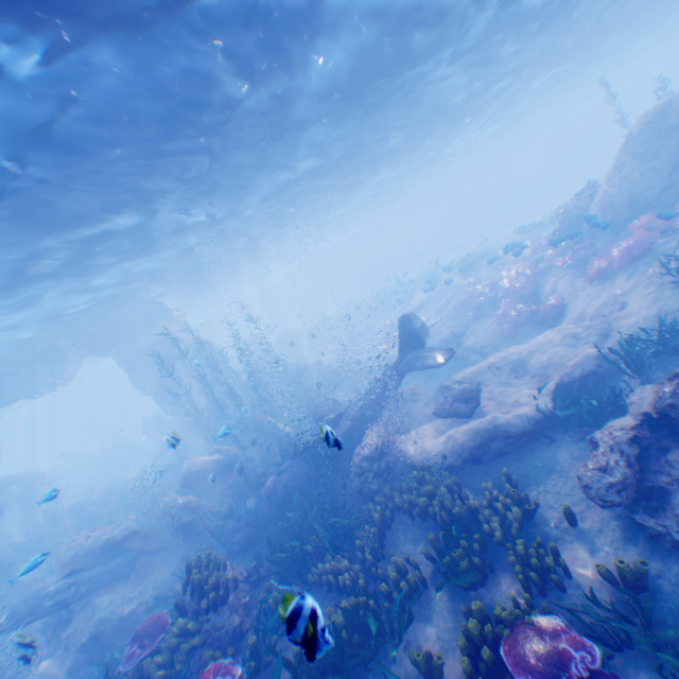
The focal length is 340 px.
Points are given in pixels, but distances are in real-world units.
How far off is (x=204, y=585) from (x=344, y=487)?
435cm

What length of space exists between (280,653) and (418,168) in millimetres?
39358

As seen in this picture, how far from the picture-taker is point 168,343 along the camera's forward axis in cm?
2870

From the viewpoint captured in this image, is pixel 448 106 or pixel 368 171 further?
pixel 368 171

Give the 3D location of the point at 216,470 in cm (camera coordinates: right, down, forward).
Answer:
(-566, 605, 1568)

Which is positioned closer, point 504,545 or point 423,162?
point 504,545

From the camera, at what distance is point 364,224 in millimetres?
57188

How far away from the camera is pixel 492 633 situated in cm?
489

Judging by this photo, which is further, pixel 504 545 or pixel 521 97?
pixel 521 97

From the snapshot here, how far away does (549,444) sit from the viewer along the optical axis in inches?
336

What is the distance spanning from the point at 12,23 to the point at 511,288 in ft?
69.4

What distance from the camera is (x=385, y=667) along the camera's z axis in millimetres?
5266

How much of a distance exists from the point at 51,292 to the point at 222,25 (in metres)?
16.6

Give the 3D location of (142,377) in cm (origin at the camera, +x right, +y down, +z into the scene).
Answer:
(-1758, 336, 3033)

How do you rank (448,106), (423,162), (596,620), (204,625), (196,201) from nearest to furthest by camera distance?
(596,620)
(204,625)
(196,201)
(448,106)
(423,162)

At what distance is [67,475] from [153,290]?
2541 centimetres

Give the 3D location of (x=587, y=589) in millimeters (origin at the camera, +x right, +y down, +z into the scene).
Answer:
(3874, 3907, 5309)

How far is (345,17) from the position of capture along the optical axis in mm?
9969

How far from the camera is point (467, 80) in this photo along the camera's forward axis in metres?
19.4

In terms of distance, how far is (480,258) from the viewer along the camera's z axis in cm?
2834

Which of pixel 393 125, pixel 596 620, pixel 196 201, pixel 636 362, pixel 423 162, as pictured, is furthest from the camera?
pixel 423 162

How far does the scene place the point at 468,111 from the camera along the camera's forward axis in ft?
84.0

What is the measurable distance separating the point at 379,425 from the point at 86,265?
16425 millimetres
